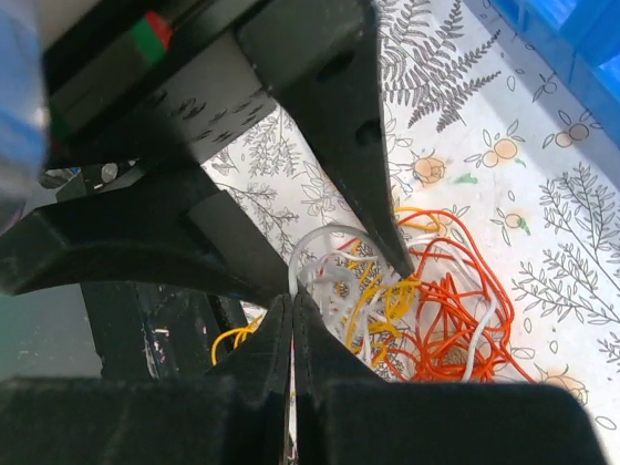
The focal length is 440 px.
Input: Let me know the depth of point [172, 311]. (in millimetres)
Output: roughly 334 millimetres
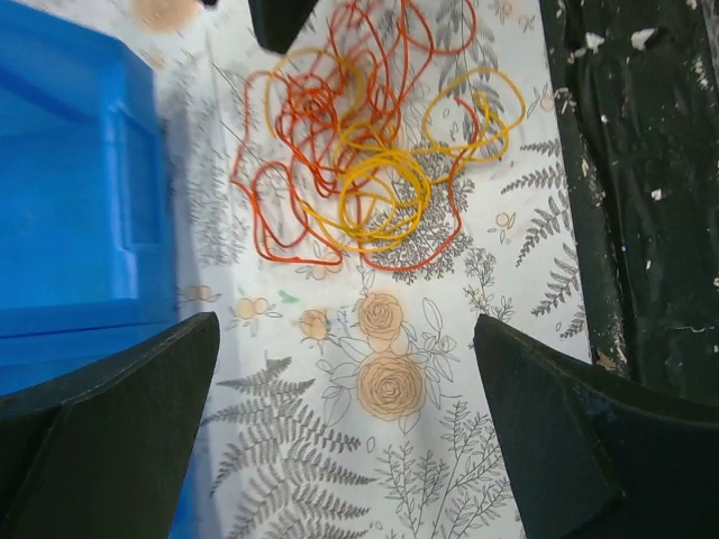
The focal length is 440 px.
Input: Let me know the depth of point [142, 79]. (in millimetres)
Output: roughly 248 millimetres
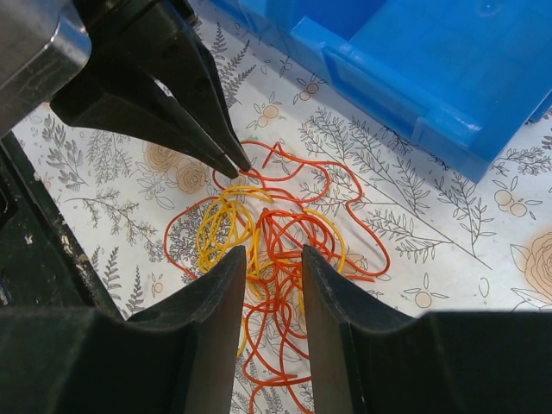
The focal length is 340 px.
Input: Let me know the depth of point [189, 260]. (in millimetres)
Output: roughly 257 millimetres
